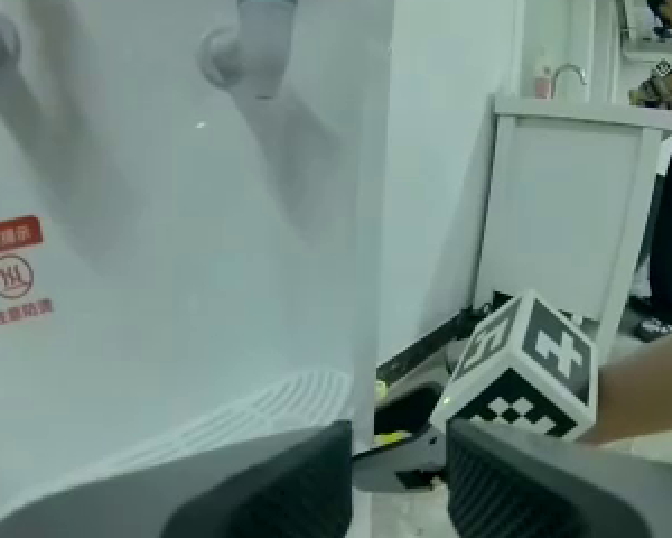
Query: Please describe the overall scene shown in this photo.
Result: Two dark, ridged gripper fingers extend into the foreground in front of a white appliance that has spouts and a red warning label. To the right, a person's arm is visible behind a cube bearing black-and-white marker patterns. A white counter with a curved faucet stands in the background, and part of another person is visible at the right edge.
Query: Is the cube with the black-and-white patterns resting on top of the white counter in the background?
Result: No, it is not.
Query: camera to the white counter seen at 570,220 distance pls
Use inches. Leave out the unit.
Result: 31.9
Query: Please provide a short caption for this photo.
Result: Gripper in front of a white dispenser
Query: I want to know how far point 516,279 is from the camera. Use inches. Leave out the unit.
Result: 37.9
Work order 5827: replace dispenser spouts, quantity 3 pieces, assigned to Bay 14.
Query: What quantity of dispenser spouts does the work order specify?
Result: 3 pieces
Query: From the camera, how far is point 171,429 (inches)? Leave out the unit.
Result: 7.3
